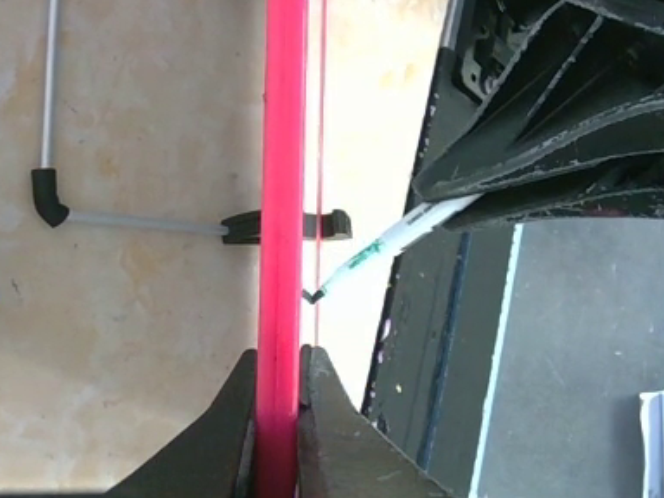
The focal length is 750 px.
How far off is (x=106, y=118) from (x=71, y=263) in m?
0.07

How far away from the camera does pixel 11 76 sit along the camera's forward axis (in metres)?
0.32

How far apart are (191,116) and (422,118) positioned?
195 millimetres

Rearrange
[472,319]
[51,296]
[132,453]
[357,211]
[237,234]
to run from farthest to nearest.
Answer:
[472,319] > [357,211] > [237,234] > [132,453] > [51,296]

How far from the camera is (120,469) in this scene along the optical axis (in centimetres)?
34.2

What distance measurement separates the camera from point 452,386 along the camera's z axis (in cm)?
52.1

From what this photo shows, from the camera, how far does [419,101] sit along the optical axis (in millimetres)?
520

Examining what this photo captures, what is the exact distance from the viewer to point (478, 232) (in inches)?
21.77

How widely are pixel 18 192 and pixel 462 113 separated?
1.109ft

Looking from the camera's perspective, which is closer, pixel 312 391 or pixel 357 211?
pixel 312 391

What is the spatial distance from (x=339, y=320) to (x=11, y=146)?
21.8 cm

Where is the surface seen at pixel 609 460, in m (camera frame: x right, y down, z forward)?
(0.249, 0.192, 0.686)

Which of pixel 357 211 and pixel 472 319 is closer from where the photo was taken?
pixel 357 211

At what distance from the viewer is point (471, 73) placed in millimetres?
552

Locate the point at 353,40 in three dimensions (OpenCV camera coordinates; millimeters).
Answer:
(12, -131, 476)

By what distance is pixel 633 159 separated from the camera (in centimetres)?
23.2

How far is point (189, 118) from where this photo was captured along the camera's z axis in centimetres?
38.2

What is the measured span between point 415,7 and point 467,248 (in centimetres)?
17.1

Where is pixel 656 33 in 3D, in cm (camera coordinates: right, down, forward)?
(8.9, -5.9, 21.4)

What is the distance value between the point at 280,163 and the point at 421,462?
0.42 m

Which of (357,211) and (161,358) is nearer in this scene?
(161,358)

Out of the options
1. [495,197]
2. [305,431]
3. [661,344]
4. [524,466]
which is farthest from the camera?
[661,344]

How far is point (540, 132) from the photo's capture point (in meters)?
0.24
